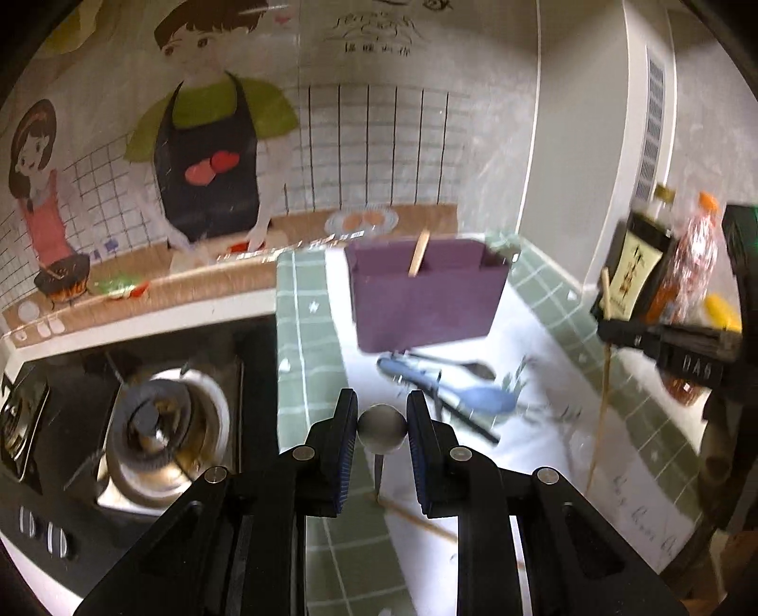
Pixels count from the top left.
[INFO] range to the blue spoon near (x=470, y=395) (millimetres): 303
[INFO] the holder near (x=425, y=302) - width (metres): 0.13
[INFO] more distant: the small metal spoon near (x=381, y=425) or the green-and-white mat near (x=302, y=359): green-and-white mat
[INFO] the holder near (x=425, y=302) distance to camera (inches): 12
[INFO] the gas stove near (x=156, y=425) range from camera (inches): 8
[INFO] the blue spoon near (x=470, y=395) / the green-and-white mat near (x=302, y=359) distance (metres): 0.20
